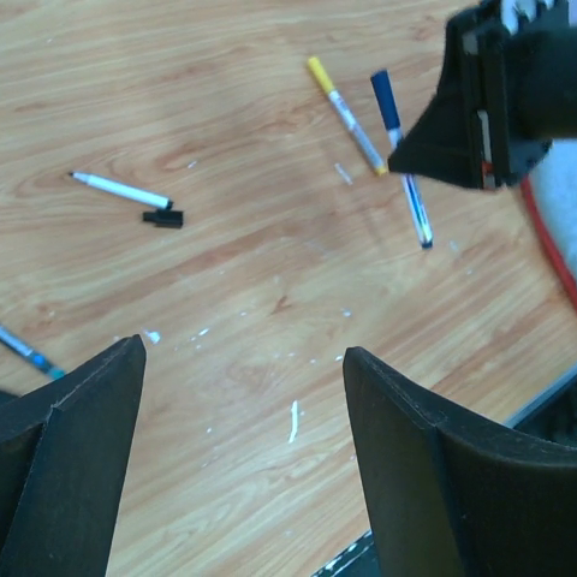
Question: Tell me which way, left or right, the TCP should go for the yellow pen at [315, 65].
Answer: right

Question: Tell me how much farther the gripper must advance to line up with the yellow pen. Use centimeters. Leave out the unit.
Answer: 41.3

Question: How far apart are the jaw tips and the dark blue pen cap at [382, 87]? Use centimeters. Leave out the unit.
Answer: 26.2

